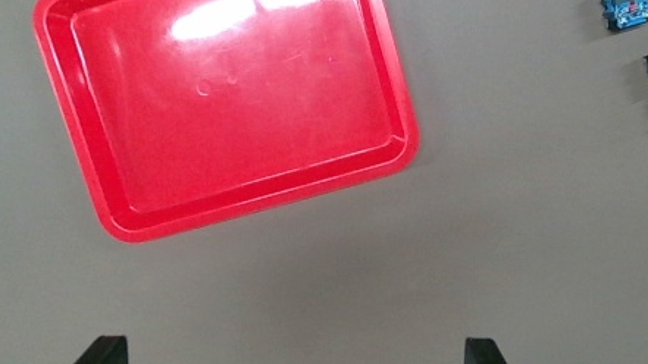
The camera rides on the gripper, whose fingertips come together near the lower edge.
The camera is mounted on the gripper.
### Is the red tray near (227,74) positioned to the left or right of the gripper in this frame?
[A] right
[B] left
[B] left

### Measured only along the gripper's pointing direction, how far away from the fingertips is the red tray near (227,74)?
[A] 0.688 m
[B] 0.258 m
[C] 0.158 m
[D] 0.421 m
[D] 0.421 m

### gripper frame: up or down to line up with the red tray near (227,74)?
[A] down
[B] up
[B] up

